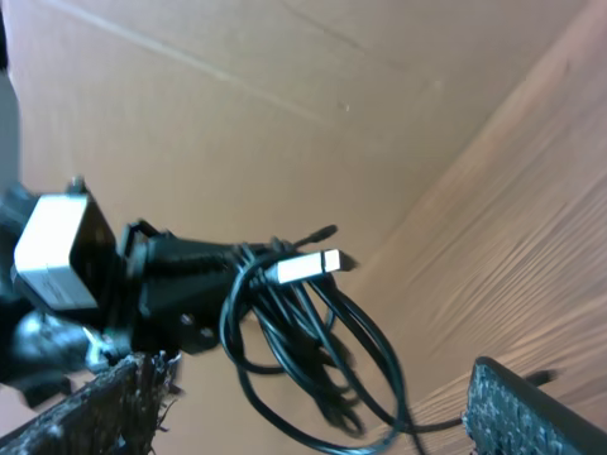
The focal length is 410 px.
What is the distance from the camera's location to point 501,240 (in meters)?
0.543

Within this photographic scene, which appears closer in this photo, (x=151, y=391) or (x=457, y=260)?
(x=151, y=391)

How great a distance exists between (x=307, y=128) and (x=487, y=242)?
0.350 meters

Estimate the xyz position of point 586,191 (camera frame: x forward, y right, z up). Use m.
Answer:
(0.440, 0.314, 0.040)

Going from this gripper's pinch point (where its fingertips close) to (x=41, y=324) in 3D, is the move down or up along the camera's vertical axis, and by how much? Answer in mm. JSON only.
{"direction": "down", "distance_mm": 26}

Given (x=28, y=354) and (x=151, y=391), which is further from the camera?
(x=28, y=354)

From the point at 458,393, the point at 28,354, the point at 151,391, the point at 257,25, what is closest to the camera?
the point at 151,391

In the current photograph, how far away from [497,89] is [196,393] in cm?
97.1

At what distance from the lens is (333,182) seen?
2.608 ft

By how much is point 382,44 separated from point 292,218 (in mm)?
393

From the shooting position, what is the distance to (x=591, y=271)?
0.404m

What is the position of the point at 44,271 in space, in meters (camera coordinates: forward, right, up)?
(0.179, -0.110, -0.019)

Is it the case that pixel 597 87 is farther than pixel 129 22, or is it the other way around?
pixel 129 22

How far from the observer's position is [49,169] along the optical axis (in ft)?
2.737

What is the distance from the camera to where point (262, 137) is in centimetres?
73.6

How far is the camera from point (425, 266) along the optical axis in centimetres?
70.2

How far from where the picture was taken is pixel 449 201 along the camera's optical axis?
2.294ft

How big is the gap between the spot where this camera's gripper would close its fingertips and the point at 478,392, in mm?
35

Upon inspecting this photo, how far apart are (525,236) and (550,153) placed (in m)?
0.113

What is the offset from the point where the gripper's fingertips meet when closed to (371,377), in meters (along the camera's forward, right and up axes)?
(0.655, 0.121, -0.240)

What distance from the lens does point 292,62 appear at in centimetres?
63.6

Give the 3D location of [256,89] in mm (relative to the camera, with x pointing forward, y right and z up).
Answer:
(672, -76, 226)

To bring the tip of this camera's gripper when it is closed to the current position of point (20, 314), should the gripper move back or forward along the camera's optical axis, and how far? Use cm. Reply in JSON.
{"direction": "forward", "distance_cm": 17.7}

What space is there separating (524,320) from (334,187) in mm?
432

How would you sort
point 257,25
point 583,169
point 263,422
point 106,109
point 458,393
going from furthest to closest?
point 263,422, point 106,109, point 257,25, point 458,393, point 583,169

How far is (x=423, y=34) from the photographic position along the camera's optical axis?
588mm

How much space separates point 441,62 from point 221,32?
33.4 centimetres
